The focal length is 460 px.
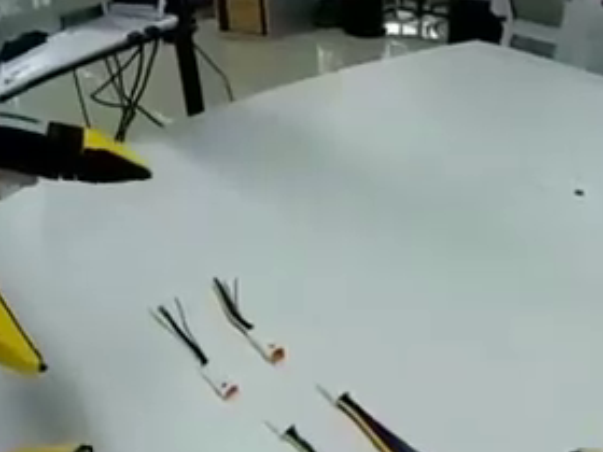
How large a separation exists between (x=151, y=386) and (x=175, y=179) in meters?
0.274

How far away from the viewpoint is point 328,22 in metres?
4.789

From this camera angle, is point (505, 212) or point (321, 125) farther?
point (321, 125)

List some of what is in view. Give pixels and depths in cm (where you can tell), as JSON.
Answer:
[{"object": "stand", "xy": [190, 72], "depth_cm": 78.1}, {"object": "cables", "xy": [237, 317]}]

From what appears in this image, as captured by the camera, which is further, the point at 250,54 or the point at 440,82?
the point at 250,54

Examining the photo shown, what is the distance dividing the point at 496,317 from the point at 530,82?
2.001 feet

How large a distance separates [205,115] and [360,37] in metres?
4.096

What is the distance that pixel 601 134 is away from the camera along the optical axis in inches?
20.94

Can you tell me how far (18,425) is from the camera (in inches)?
9.23

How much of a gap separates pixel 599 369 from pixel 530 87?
608 mm

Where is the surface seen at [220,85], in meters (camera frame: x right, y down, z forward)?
(-0.608, -1.065, 3.260)

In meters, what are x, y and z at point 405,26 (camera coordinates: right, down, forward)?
(1.132, -2.214, 4.569)

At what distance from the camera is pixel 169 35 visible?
0.575 metres

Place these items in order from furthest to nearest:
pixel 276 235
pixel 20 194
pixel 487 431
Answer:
pixel 20 194 → pixel 276 235 → pixel 487 431

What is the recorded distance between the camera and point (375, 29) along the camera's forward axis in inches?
172.98

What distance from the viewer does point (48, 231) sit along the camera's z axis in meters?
0.428

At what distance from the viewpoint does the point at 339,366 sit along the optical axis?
265 millimetres

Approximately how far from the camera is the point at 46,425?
0.774 feet
